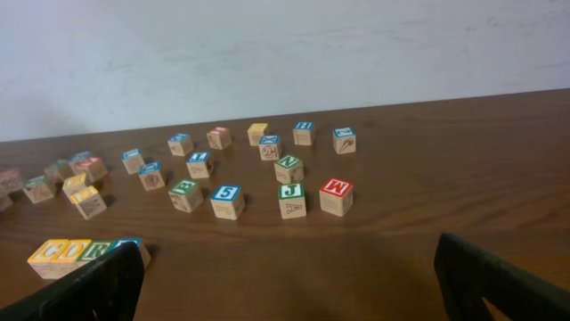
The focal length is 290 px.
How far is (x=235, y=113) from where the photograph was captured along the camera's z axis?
634mm

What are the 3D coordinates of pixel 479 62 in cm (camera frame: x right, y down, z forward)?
(37.8, -18.4, 54.8)

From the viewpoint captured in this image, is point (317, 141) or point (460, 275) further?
point (317, 141)

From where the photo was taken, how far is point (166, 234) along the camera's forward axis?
1.170 ft

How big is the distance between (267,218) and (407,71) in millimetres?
415

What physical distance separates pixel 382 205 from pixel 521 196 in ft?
0.517

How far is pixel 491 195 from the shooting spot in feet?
1.115

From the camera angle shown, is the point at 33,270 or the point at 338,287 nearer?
the point at 338,287

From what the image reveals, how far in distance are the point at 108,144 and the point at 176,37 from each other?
0.271m

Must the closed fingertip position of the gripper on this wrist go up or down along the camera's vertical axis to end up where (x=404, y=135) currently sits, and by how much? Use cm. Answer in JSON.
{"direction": "up", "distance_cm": 7.5}

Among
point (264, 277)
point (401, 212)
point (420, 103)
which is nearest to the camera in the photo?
point (264, 277)

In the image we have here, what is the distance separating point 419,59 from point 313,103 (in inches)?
8.61

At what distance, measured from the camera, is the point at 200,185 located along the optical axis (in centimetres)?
43.9

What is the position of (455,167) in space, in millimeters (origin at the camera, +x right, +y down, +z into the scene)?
(238, 11, 395)

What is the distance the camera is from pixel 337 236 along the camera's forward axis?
0.318 m

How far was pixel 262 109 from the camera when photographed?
623 mm

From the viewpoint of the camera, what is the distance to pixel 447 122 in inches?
19.83

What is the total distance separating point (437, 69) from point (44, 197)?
0.729m

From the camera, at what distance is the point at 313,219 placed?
34.4 centimetres

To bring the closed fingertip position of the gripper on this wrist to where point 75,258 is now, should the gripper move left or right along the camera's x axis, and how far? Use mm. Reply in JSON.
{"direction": "left", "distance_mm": 218}

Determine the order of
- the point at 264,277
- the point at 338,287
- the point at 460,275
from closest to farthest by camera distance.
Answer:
the point at 460,275 < the point at 338,287 < the point at 264,277

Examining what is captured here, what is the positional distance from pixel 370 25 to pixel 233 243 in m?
0.449

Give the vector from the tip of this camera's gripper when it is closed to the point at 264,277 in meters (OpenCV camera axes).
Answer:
(-0.018, 0.083, 0.191)

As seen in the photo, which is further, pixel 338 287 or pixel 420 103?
pixel 420 103

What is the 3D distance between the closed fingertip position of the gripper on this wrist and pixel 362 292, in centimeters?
19.8

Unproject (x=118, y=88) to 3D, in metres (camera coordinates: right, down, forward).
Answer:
(-0.354, -0.153, 0.623)

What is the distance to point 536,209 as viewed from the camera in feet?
1.028
